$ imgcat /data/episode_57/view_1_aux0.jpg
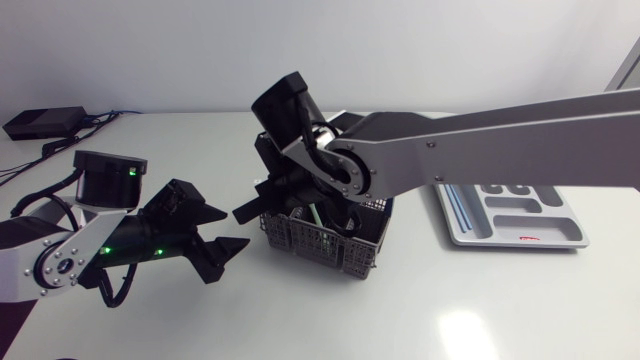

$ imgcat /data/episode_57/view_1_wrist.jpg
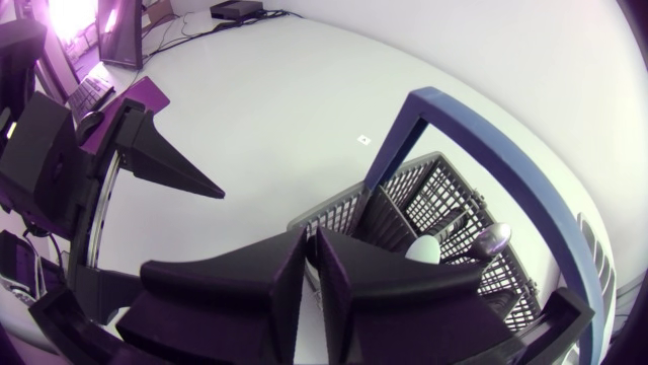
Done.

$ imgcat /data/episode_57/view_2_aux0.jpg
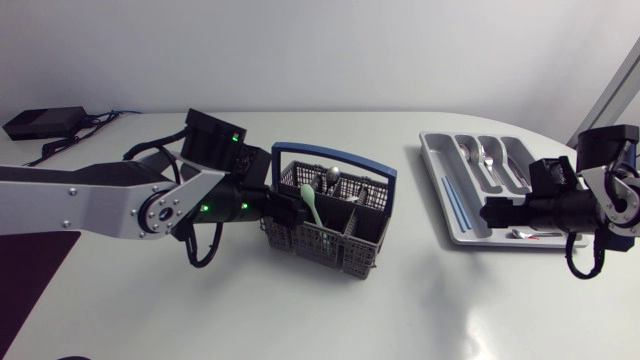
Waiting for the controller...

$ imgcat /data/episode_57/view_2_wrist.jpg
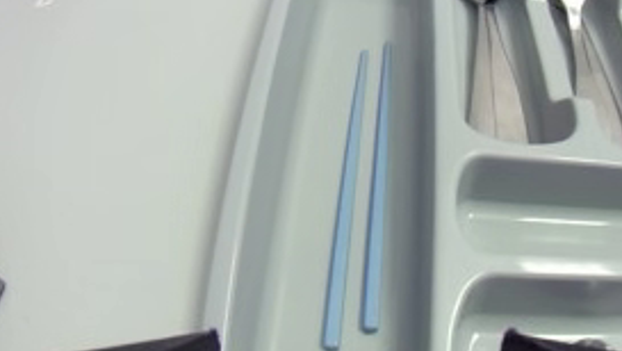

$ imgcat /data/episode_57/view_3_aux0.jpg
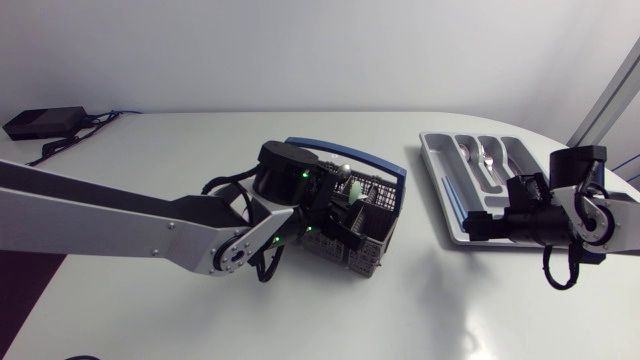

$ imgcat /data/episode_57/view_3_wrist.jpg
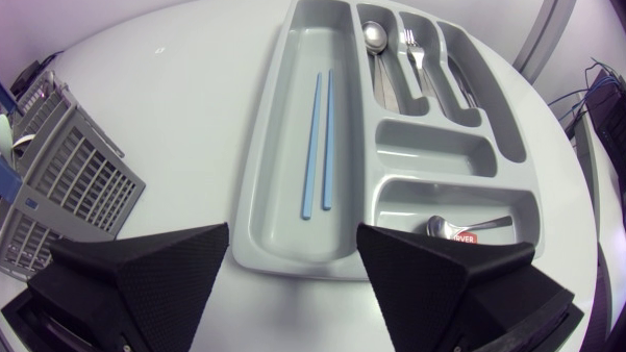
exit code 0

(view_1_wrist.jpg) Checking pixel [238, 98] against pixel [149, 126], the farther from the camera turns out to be pixel [238, 98].
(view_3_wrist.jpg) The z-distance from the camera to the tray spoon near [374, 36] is 28.9 cm.
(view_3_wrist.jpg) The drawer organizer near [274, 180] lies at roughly 19.3 cm from the camera.
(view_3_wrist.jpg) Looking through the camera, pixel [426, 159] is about 20.3 cm away.
